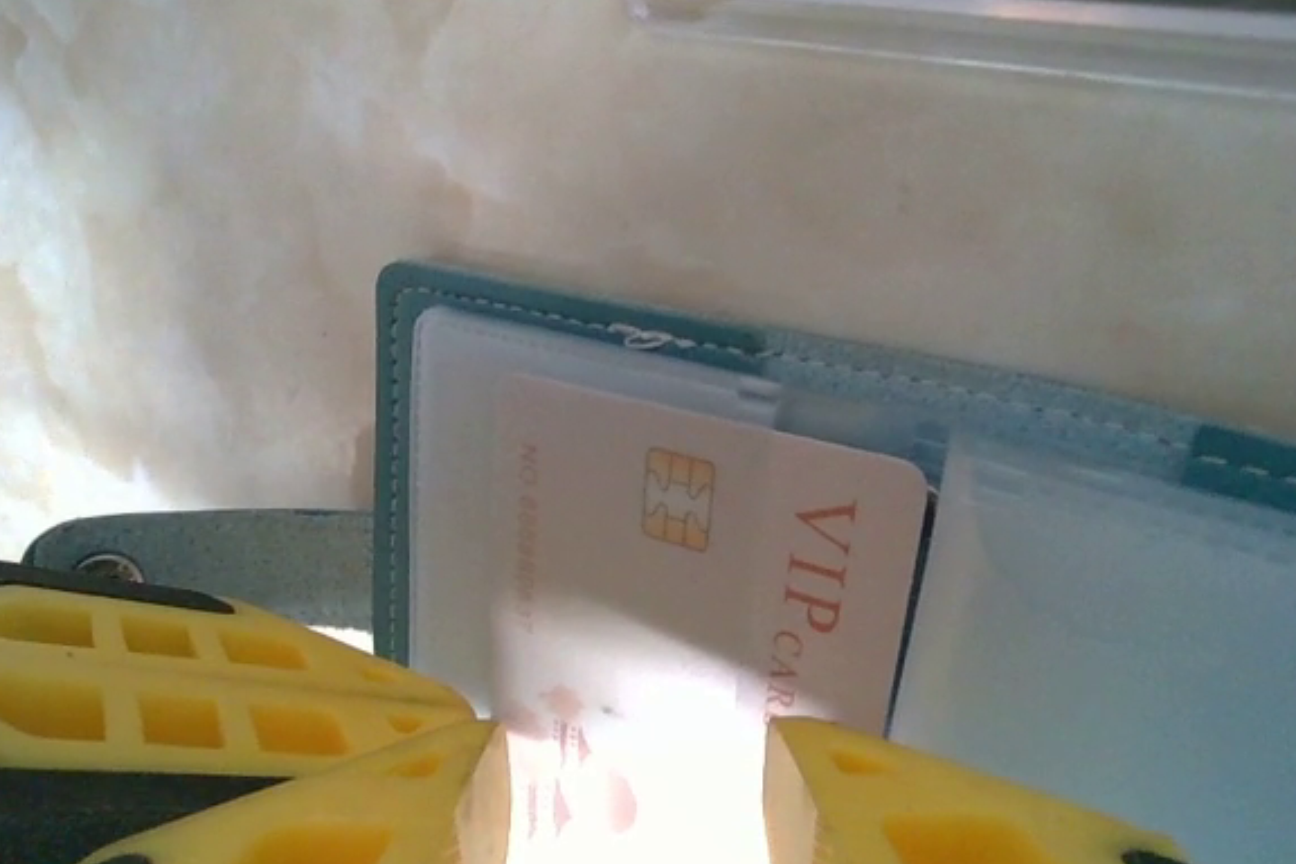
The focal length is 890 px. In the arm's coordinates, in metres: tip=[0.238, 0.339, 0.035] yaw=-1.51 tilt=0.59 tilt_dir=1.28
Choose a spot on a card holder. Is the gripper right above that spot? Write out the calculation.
Card holder: pixel (1130, 624)
Spot straight below the gripper: (703, 694)
Gap right in the picture ≈ 0.043 m
Gap up in the picture ≈ 0.017 m
Picture right, in the arm's axes = (cos(yaw), sin(yaw)) = (cos(-1.51), sin(-1.51)) = (0.061, -0.998)
Picture up, in the arm's axes = (-sin(yaw), cos(yaw)) = (0.998, 0.061)
Move = gap right × picture right + gap up × picture up = 0.043 × (0.061, -0.998) + 0.017 × (0.998, 0.061) = (0.020, -0.042) m
New position = tip + move = (0.238, 0.339) + (0.020, -0.042) = (0.258, 0.297) m
Distance to move = √(0.020² + (-0.042)²) = 0.047 m
Lined up (within 0.02 m)? 0.047 ≥ 0.02, so no
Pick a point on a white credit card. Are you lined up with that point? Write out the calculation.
White credit card: pixel (705, 572)
Spot straight below the gripper: (703, 694)
Gap right in the picture ≈ 0.000 m
Gap up in the picture ≈ 0.015 m
Picture right, in the arm's axes = (cos(yaw), sin(yaw)) = (cos(-1.51), sin(-1.51)) = (0.061, -0.998)
Picture up, in the arm's axes = (-sin(yaw), cos(yaw)) = (0.998, 0.061)
Move = gap right × picture right + gap up × picture up = 0.000 × (0.061, -0.998) + 0.015 × (0.998, 0.061) = (0.015, 0.001) m
New position = tip + move = (0.238, 0.339) + (0.015, 0.001) = (0.253, 0.340) m
Distance to move = √(0.015² + 0.001²) = 0.015 m
Lined up (within 0.02 m)? 0.015 < 0.02, so yes
